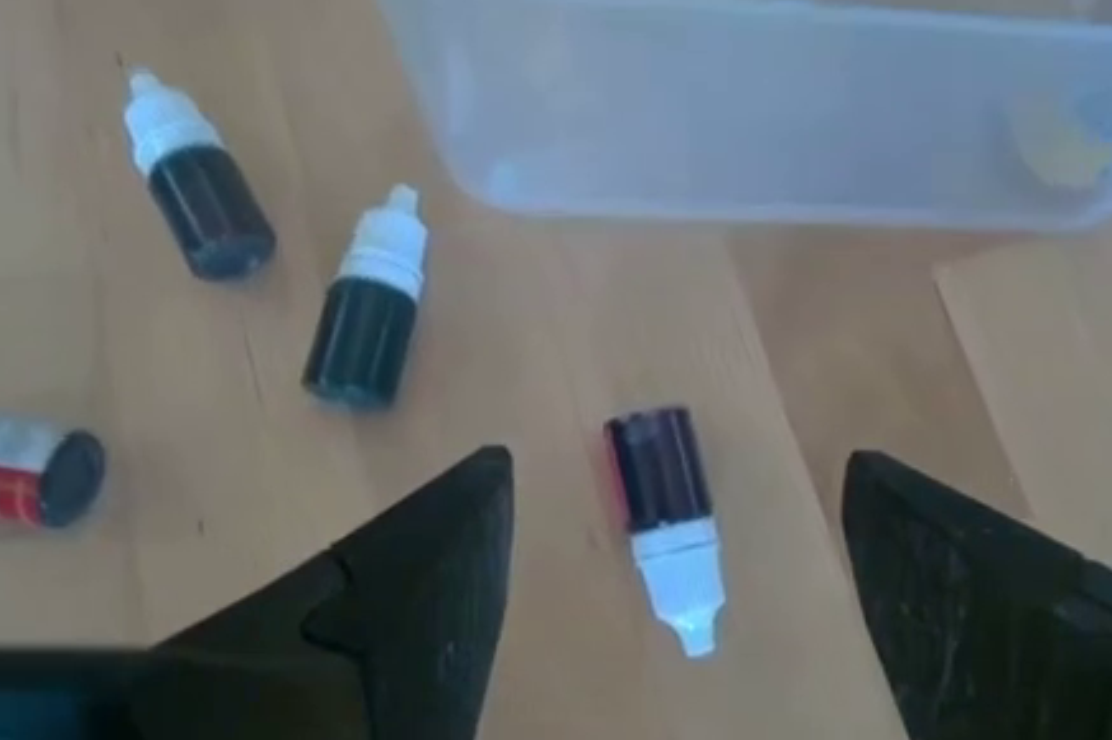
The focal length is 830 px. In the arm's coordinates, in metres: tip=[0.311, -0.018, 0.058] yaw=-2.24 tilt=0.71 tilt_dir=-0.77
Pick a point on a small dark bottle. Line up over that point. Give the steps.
Small dark bottle: at (225, 235)
Spot straight below the gripper: (629, 559)
Offset right in the picture ≈ -0.084 m
Offset up in the picture ≈ 0.062 m
Picture right, in the arm's axes = (cos(yaw), sin(yaw)) = (cos(-2.24), sin(-2.24)) = (-0.620, -0.784)
Picture up, in the arm's axes = (-sin(yaw), cos(yaw)) = (0.784, -0.620)
Move = offset right · picture right + offset up · picture up = -0.084 · (-0.620, -0.784) + 0.062 · (0.784, -0.620) = (0.101, 0.027) m
New position = tip + move = (0.311, -0.018) + (0.101, 0.027) = (0.412, 0.009) m
Length of the move = √(0.101² + 0.027²) = 0.105 m
Lined up before moving (within 0.02 m)? 0.105 ≥ 0.02, so no
